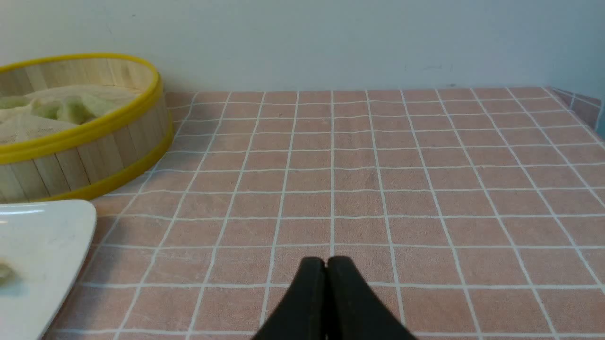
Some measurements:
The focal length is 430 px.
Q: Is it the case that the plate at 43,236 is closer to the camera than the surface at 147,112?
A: Yes
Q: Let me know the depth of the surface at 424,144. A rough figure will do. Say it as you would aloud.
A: Four hundred seventy-seven millimetres
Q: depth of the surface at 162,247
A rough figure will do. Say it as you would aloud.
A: Three hundred fifty-six millimetres
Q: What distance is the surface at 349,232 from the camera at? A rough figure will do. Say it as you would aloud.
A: Three hundred fifty-nine millimetres
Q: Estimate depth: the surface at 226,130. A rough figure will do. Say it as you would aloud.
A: Five hundred twenty-six millimetres
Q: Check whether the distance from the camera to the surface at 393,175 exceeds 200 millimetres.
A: Yes
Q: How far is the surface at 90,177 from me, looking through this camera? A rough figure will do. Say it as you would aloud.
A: Four hundred twelve millimetres
